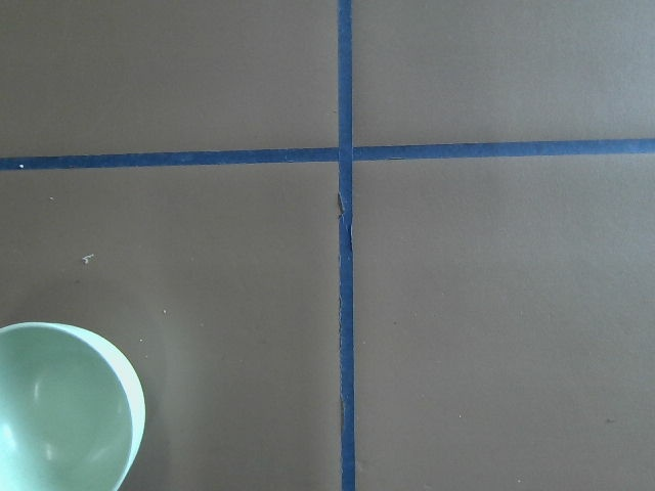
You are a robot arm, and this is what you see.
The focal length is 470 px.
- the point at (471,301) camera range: 34 centimetres.
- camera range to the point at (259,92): 35 centimetres.
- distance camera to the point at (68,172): 37 centimetres.
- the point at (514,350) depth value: 34 centimetres.
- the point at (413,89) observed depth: 35 centimetres.
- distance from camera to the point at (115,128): 36 centimetres.
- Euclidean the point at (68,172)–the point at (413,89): 27 centimetres.
